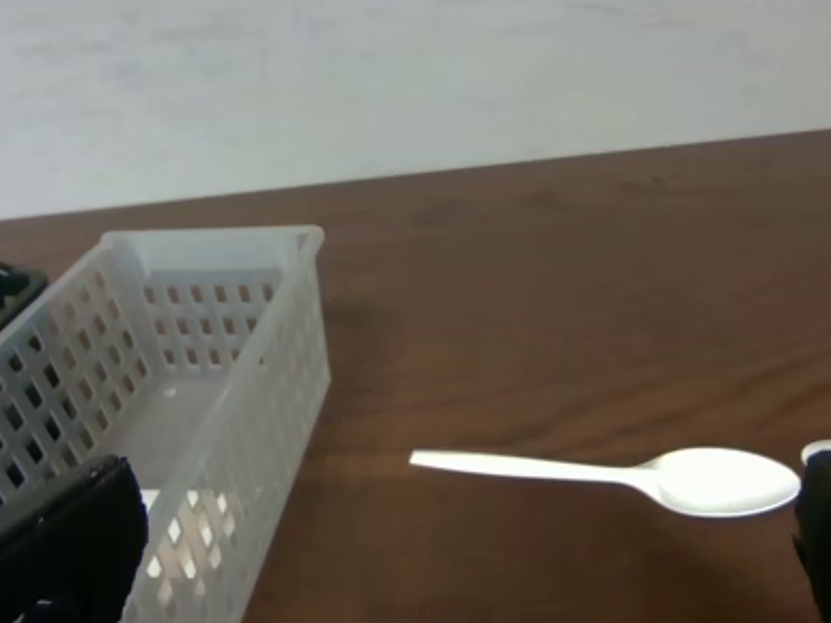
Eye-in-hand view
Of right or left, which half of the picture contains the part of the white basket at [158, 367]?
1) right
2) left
2
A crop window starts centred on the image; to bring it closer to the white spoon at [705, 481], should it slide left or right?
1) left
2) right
2
